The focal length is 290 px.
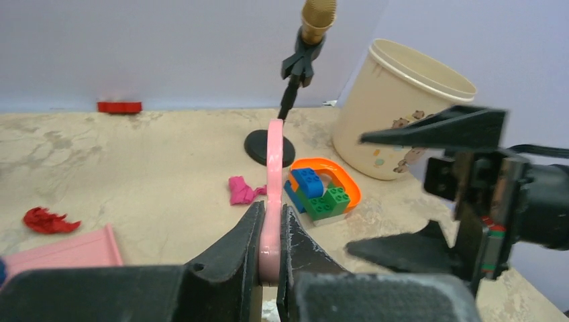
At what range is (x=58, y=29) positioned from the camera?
1.453 feet

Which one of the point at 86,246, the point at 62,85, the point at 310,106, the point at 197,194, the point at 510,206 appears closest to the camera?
the point at 510,206

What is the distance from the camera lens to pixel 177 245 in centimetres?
38.0

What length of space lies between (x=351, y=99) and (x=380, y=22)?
1.036 feet

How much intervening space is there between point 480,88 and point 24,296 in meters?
0.76

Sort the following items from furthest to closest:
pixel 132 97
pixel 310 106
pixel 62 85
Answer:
1. pixel 310 106
2. pixel 132 97
3. pixel 62 85

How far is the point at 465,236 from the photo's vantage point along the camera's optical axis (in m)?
0.20

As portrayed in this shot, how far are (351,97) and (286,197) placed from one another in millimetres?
274

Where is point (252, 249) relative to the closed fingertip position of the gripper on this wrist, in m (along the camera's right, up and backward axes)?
(-0.003, -0.003, 0.058)

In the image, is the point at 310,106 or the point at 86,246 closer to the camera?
the point at 86,246

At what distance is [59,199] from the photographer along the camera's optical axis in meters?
0.37

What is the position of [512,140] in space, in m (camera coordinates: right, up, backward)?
(0.462, 0.047, -0.588)

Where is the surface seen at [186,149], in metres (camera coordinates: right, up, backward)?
(-0.188, 0.026, -0.526)

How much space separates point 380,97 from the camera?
55.7cm

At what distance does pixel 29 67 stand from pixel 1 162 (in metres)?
0.17

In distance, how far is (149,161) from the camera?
475 mm

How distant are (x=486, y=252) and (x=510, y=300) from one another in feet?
1.56

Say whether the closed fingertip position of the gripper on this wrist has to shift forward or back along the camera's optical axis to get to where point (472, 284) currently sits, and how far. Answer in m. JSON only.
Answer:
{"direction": "forward", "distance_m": 0.034}

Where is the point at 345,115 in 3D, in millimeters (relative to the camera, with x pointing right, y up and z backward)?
(128, 107, -648)

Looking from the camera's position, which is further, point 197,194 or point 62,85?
point 62,85

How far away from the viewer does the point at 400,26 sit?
0.74 meters

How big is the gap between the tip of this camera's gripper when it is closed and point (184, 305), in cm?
11.4

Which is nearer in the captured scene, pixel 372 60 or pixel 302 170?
pixel 302 170

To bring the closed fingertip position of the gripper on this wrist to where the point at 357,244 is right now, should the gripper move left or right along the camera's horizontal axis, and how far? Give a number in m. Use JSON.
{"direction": "right", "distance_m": 0.057}

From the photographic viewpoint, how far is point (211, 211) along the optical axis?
0.44 metres

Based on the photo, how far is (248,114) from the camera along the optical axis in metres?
0.69

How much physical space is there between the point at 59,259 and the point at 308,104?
27.31 inches
